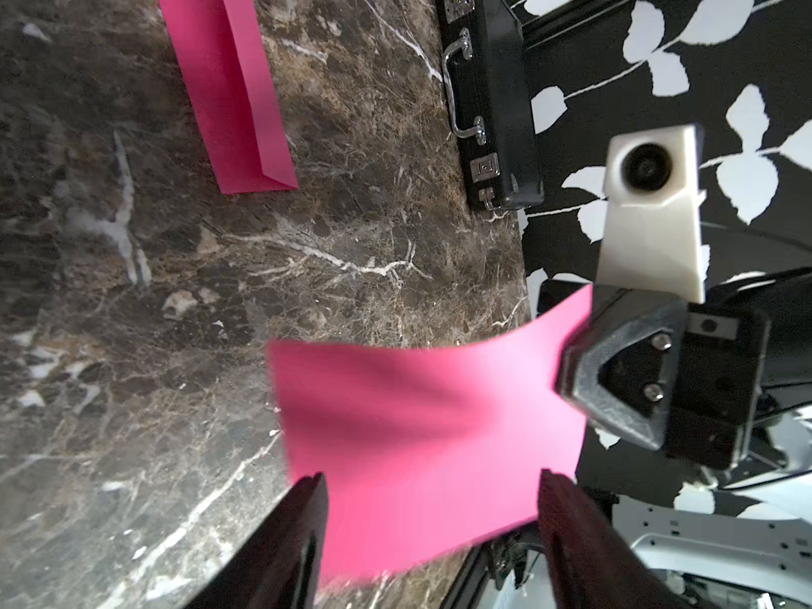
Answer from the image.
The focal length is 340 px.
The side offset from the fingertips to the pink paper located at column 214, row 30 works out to 0.134 m to the left.
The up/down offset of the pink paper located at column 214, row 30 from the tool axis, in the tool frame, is 0.130 m up.
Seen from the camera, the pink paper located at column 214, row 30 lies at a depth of 0.209 m.
